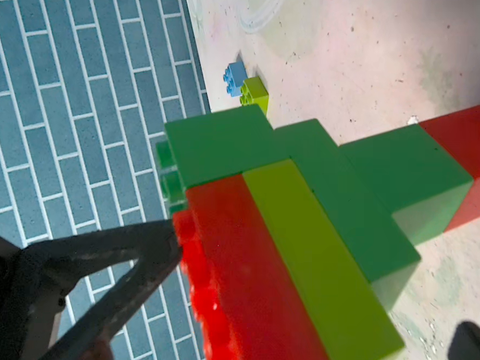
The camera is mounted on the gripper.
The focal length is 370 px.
- If a scanner read this picture from top to bottom, which of the green block near x=382, y=250 or the green brick near x=223, y=144 would get scanned first?
[A] the green block [B] the green brick
- B
- If the green block near x=382, y=250 were shoved straight toward the green brick near x=223, y=144, which way would it slide in the camera's view, left or right?
[A] left [B] right
- A
- If the arm swaps the places of the green block near x=382, y=250 and the green brick near x=223, y=144, which way does the green block near x=382, y=250 travel in the image, left or right?
[A] left [B] right
- A
